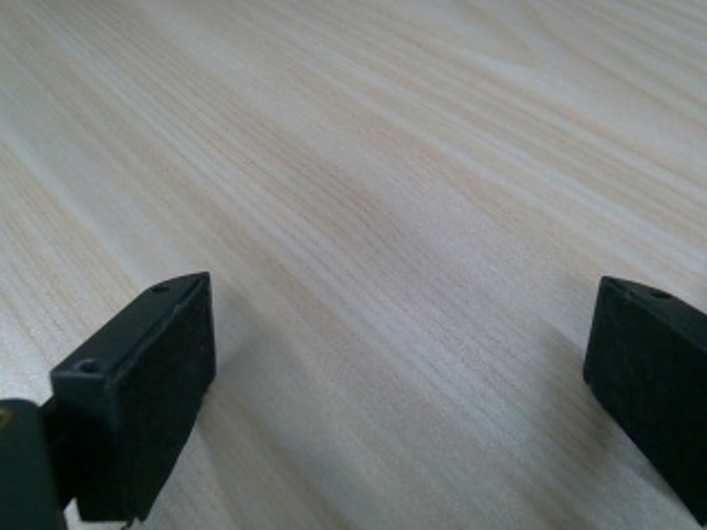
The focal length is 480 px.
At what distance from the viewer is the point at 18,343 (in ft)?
0.345

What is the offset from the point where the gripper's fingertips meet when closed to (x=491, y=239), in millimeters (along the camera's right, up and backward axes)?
(26, 13, -7)

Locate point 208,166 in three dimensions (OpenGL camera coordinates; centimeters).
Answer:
(-3.9, 2.7, -13.0)

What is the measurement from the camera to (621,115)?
0.141 metres

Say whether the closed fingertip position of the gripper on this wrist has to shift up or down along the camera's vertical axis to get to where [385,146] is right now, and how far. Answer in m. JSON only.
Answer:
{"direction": "up", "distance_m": 0.039}

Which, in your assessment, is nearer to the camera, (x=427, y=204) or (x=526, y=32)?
(x=427, y=204)

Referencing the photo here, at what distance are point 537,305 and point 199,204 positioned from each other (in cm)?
8.7

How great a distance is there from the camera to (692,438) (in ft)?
0.217

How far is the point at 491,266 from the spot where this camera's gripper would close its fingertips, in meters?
0.026

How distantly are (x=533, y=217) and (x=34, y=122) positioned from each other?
14.2 cm

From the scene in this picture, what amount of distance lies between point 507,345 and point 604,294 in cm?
2.9

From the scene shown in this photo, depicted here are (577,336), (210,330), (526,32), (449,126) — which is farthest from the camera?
(526,32)

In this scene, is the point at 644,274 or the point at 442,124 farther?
the point at 442,124

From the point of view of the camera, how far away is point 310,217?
0.122 m

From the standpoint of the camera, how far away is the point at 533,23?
0.160m

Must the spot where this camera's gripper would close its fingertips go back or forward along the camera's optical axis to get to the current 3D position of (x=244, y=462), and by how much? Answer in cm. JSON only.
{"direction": "back", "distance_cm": 1.9}

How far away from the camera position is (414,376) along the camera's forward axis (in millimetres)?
103

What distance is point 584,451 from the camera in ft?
0.315

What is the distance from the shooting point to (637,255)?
118 mm

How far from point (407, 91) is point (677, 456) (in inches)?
4.50

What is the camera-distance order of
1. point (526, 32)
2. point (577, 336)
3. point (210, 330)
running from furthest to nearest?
point (526, 32), point (577, 336), point (210, 330)

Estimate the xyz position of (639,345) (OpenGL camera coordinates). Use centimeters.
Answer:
(4.5, -1.3, -7.6)

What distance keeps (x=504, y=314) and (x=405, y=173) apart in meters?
0.046

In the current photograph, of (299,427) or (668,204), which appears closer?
(299,427)

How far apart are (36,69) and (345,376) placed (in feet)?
0.449

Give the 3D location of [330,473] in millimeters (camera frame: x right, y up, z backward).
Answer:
(-5, -41, -93)

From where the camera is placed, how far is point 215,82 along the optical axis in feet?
0.477
